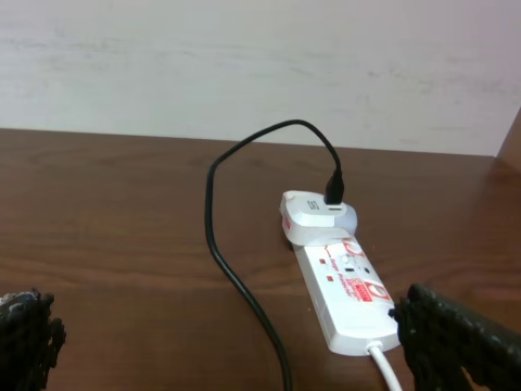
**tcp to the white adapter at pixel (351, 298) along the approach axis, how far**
161 mm

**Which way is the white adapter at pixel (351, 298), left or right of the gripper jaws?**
right

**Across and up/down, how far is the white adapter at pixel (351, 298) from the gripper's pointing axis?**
113 mm right; 131 mm down

